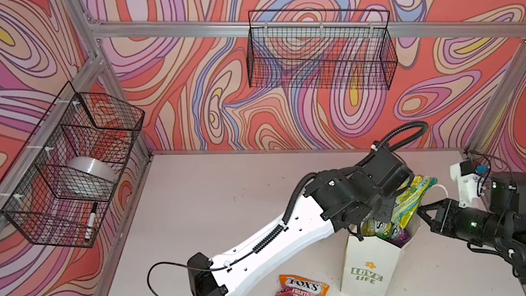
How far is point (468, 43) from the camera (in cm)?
98.7
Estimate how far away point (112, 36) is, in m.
0.95
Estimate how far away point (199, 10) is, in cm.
90.9
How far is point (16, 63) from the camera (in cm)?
69.2
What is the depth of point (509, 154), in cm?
107.4
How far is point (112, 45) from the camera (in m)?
0.96
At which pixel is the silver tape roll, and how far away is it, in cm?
(94, 165), 75.4 cm
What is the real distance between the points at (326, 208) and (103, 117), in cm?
82.3
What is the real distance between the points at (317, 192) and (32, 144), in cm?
63.3
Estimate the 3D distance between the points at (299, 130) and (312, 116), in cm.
7.8
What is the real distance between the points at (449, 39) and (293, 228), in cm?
82.1
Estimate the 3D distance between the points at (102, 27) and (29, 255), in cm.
59.6
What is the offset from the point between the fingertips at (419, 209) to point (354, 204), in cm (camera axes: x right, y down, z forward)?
-17.5, -2.4, -22.4
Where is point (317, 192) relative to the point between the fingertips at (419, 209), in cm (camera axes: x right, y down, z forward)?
-22.6, -4.0, -20.8
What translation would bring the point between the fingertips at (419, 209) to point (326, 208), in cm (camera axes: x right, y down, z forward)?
-21.5, -1.7, -22.7
